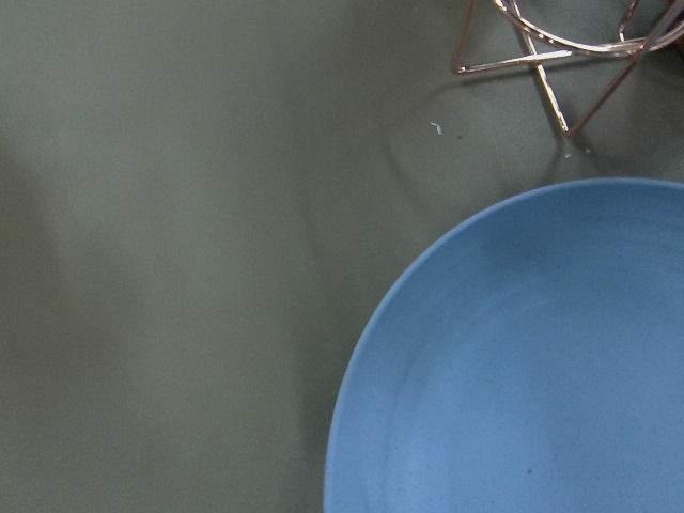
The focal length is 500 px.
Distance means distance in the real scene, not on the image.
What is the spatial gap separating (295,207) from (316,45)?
0.09 meters

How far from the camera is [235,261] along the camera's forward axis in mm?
217

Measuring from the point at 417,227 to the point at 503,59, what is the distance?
10.2 cm

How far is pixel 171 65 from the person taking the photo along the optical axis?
9.77 inches

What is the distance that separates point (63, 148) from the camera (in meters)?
0.23

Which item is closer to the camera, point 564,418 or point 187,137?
point 564,418

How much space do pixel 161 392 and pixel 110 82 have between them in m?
0.15

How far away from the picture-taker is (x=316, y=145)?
0.768ft

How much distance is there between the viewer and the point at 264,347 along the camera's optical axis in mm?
205

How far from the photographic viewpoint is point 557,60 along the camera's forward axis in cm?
24.9

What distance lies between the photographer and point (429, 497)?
184 mm

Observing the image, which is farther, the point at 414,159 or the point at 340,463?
the point at 414,159

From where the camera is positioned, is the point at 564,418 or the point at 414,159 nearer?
the point at 564,418

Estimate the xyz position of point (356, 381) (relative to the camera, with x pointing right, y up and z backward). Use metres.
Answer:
(0.005, -0.044, -0.179)

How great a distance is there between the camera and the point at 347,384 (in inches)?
6.90

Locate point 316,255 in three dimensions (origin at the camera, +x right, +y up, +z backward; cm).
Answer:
(-1.1, 0.2, -21.7)

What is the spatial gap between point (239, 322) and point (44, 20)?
0.19 meters

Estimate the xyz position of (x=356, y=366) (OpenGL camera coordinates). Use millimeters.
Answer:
(5, -38, -178)

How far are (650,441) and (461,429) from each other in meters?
0.07

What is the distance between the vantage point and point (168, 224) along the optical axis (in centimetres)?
22.2

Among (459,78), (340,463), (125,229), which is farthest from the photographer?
(459,78)

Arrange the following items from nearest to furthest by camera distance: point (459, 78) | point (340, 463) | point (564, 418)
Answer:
1. point (340, 463)
2. point (564, 418)
3. point (459, 78)

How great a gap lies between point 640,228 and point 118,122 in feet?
0.79
